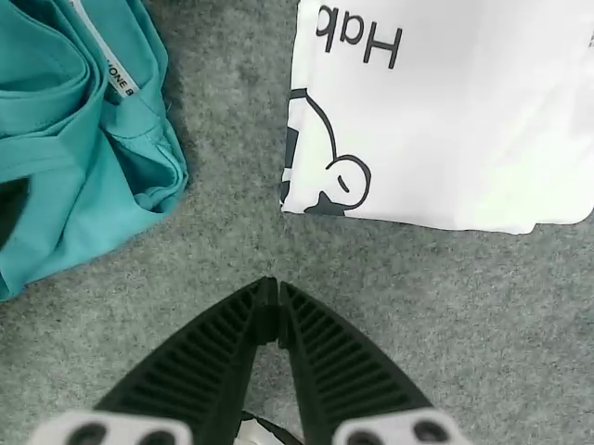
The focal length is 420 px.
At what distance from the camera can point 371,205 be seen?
0.220 metres

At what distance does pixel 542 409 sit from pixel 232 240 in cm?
23.8

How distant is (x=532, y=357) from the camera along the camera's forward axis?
27.2cm

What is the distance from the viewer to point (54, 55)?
0.181 metres

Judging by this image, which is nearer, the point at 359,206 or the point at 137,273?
the point at 359,206

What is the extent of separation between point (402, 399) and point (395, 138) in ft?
0.499

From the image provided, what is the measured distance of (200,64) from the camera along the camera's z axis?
0.215 metres

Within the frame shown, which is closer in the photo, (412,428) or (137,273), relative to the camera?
(412,428)

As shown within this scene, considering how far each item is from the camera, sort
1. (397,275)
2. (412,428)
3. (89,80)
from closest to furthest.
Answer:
1. (412,428)
2. (89,80)
3. (397,275)

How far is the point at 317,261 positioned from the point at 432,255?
6.9 cm

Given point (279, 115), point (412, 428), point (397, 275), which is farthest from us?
point (397, 275)

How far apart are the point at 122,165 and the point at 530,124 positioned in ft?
0.673

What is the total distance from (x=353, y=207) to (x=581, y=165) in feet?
0.375

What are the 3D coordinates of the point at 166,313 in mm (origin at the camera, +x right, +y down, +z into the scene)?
(-85, 56, 257)

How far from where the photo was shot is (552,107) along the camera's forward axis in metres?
0.204

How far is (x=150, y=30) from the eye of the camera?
20.1 cm

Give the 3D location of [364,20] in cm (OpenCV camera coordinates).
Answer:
(2.7, -9.5, 19.6)

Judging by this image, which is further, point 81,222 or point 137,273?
point 137,273

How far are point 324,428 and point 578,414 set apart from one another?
0.293 meters

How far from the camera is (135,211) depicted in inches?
8.29

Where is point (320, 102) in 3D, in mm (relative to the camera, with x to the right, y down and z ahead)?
(7, -60, 206)

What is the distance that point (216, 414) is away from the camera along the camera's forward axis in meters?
0.081

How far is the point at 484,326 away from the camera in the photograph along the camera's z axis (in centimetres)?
26.5
